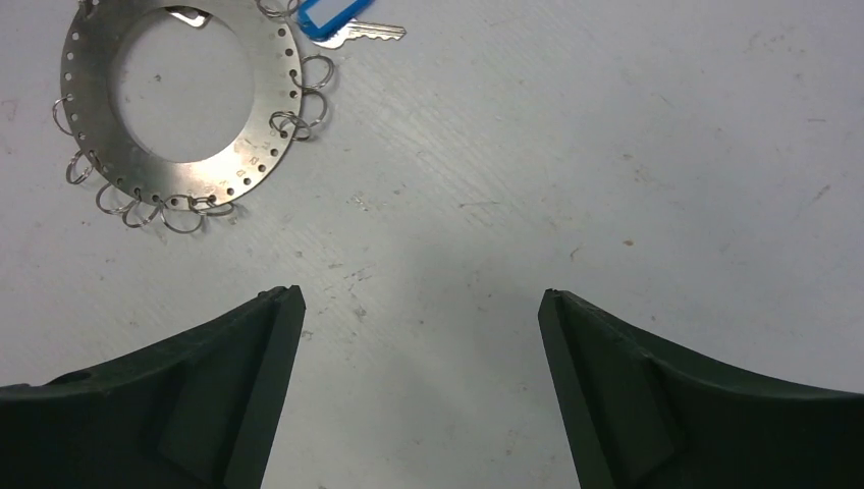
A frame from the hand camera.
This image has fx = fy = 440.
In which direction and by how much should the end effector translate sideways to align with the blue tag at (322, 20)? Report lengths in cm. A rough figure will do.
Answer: left 6 centimeters
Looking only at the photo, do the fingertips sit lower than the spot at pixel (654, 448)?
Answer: no
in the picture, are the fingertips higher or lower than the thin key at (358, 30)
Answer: lower
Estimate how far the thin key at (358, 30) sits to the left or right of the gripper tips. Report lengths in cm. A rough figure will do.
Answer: left 4 centimeters
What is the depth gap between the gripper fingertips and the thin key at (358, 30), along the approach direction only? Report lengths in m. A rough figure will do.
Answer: approx. 0.17 meters
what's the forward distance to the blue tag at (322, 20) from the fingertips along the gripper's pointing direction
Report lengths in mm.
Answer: approx. 171 millimeters
